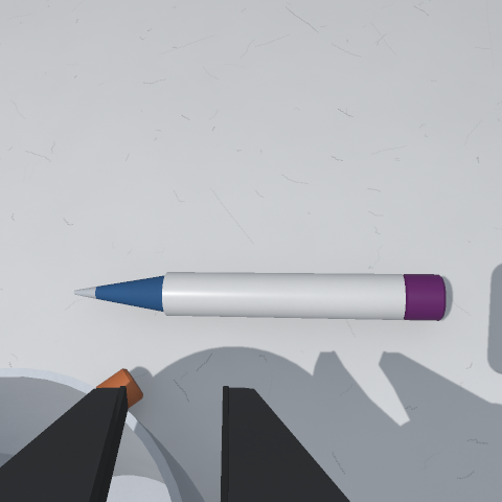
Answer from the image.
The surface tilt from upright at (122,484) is 90°.
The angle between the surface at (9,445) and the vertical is 3°.
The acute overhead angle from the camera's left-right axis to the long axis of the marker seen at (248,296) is 3°.
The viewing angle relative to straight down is 30°.
